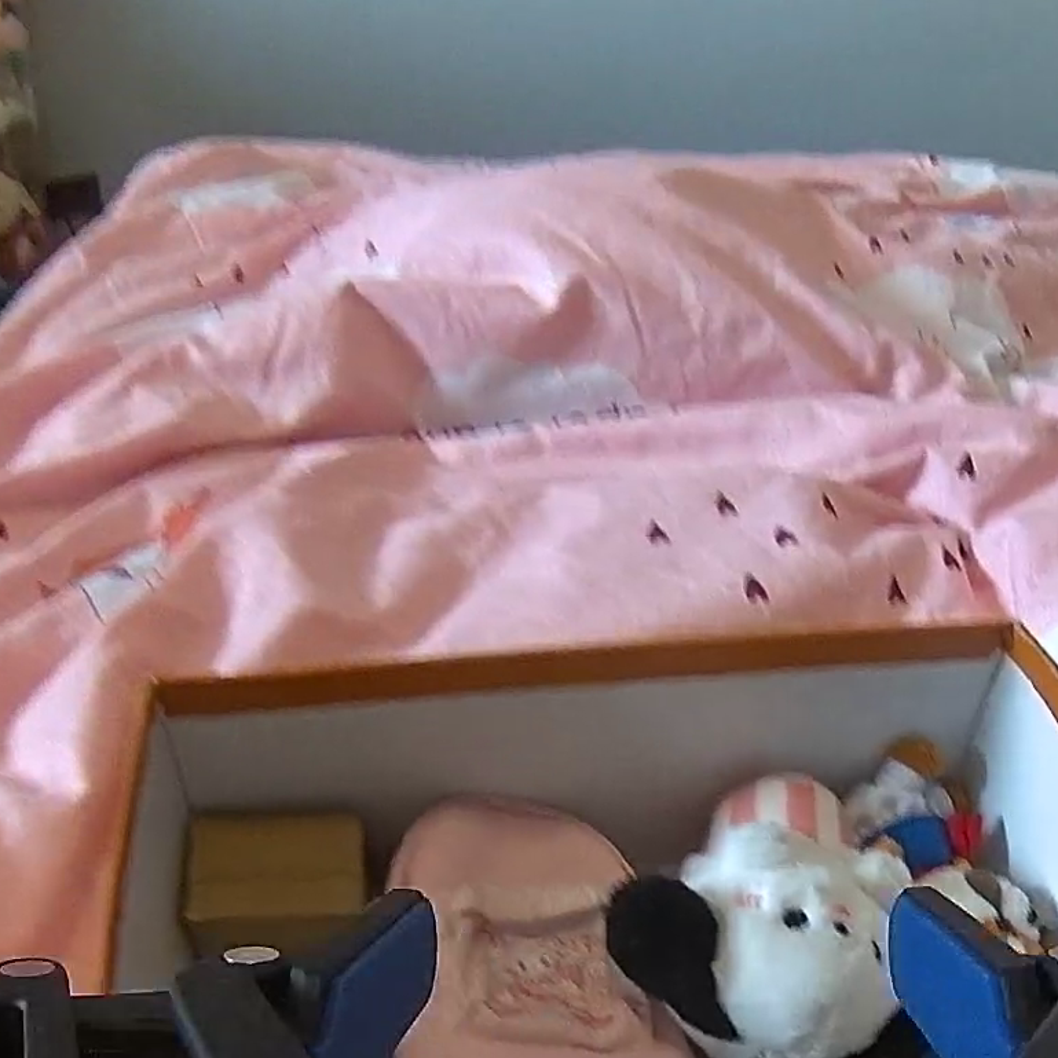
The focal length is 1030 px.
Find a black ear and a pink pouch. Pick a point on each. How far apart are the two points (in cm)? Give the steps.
Black ear: at (662, 933), depth ≈ 29.1 cm
Pink pouch: at (533, 1051), depth ≈ 27.1 cm
Difference across the image ≈ 4.7 cm
Depth difference = 29.1 − 27.1 = 2.0 cm
Distance = √(difference across the image² + depth difference²) = √(4.7² + 2.0²) = 5.1 cm
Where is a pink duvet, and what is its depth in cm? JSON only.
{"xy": [318, 405], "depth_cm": 58.8}
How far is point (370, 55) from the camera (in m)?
1.636
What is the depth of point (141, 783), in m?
0.270
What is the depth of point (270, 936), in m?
0.299
